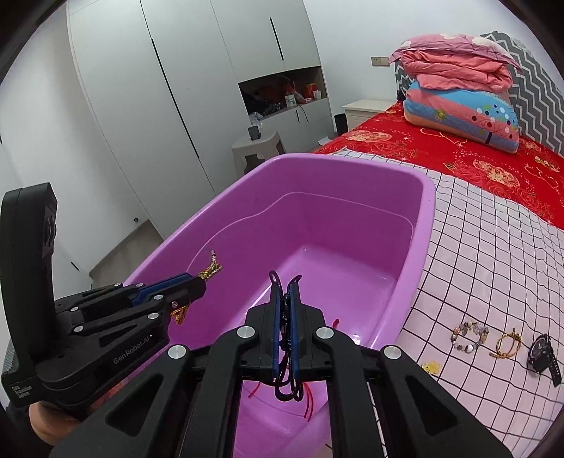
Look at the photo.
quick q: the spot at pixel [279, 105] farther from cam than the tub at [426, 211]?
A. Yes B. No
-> A
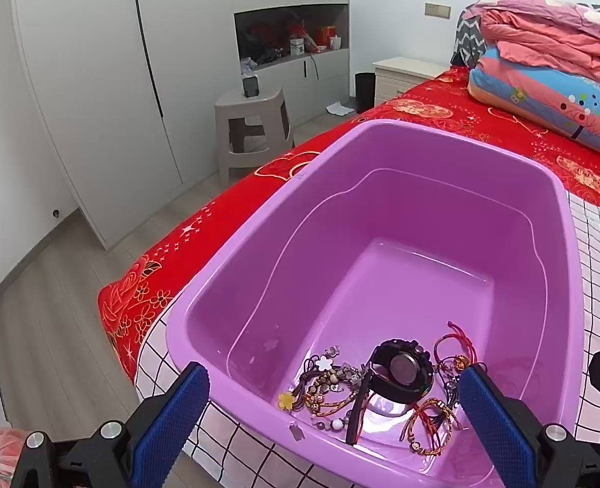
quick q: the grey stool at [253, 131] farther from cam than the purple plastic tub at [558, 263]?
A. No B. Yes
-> B
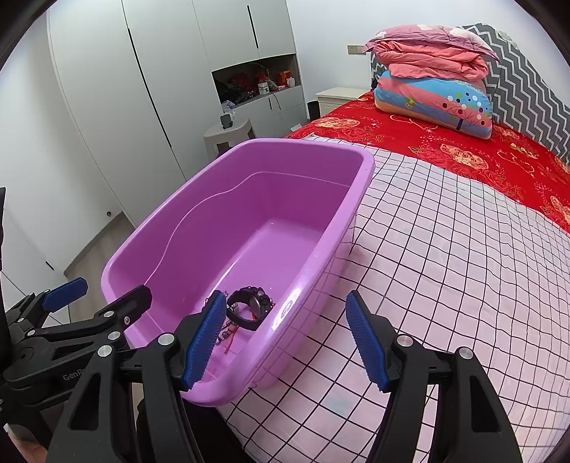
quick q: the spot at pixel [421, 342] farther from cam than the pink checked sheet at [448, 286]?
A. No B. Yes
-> A
